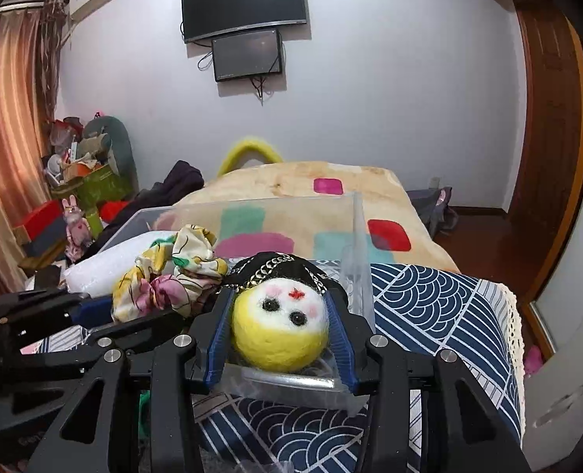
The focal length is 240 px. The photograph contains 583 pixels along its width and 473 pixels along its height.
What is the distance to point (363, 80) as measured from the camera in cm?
116.4

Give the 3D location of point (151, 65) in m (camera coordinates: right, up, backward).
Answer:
(-0.899, 1.138, -1.089)

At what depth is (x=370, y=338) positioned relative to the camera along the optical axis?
77mm

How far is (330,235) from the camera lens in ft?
0.763

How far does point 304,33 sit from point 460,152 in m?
1.291

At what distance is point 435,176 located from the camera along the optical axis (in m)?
1.468

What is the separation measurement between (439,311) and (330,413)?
0.397ft

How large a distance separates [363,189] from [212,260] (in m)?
0.607

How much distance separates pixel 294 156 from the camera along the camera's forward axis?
1463 mm

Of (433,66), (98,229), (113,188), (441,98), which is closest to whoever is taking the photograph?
(98,229)

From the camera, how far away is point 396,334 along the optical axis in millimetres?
166

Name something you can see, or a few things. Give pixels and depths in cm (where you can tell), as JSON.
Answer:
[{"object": "clear plastic box", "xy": [356, 228]}, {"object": "white foam block", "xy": [89, 275], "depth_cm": 13.5}, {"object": "crumpled floral cloth", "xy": [175, 279], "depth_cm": 12.9}]

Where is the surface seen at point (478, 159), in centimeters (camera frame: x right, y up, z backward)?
(141.0, 57.3, -134.6)

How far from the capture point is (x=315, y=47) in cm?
107.1

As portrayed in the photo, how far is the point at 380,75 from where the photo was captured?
3.723ft

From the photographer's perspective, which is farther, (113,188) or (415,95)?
(113,188)

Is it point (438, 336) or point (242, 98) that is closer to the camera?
point (438, 336)

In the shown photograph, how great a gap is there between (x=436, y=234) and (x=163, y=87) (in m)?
2.056
